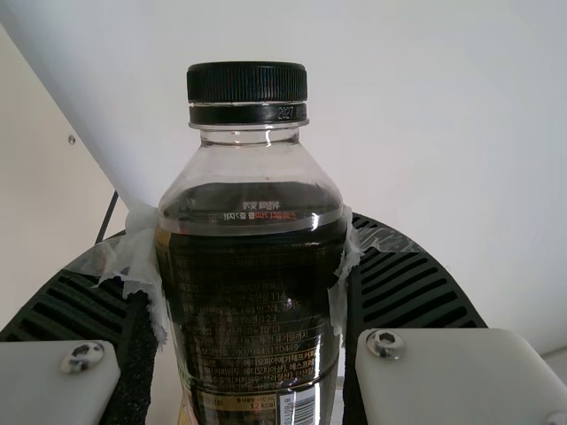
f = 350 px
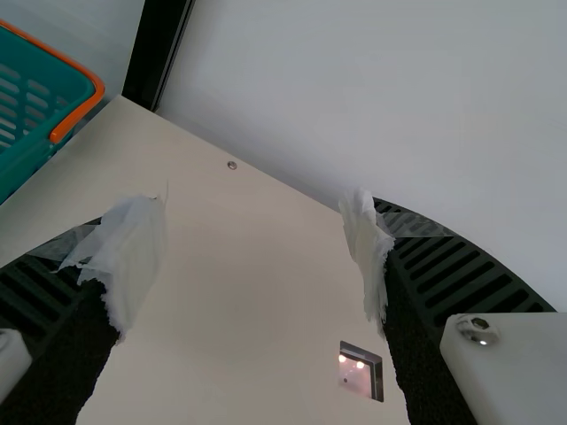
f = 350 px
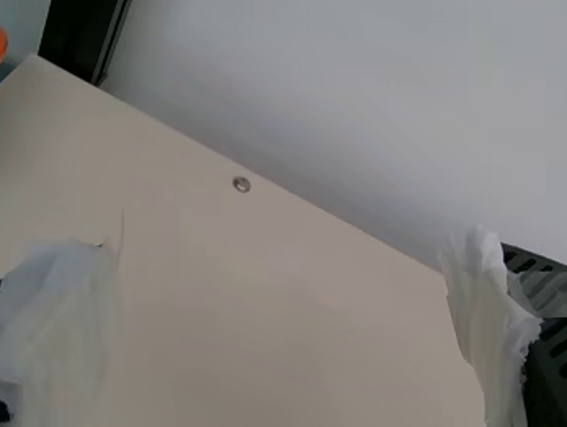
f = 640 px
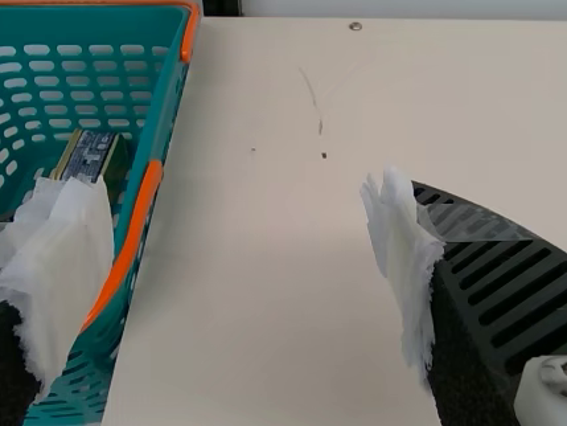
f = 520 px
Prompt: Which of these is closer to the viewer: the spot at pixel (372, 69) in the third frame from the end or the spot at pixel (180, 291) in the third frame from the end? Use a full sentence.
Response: The spot at pixel (372, 69) in the third frame from the end and the spot at pixel (180, 291) in the third frame from the end differ in depth, and the closer of them is the spot at pixel (180, 291) in the third frame from the end.

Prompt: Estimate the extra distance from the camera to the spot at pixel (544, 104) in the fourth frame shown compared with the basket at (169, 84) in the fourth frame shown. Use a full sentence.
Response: Compared with the basket at (169, 84) in the fourth frame shown, the spot at pixel (544, 104) in the fourth frame shown is farther from the lens by 9 centimeters.

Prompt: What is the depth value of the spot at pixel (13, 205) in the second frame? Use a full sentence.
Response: The distance between the lens and the spot at pixel (13, 205) in the second frame is 31 centimeters.

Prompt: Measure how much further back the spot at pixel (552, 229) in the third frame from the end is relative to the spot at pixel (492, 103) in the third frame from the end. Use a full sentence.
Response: How much farther the spot at pixel (552, 229) in the third frame from the end is than the spot at pixel (492, 103) in the third frame from the end from the camera: 11 centimeters.

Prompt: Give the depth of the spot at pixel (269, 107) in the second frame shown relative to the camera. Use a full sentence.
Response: From where the picture was taken, the spot at pixel (269, 107) in the second frame shown is about 49 centimeters away.

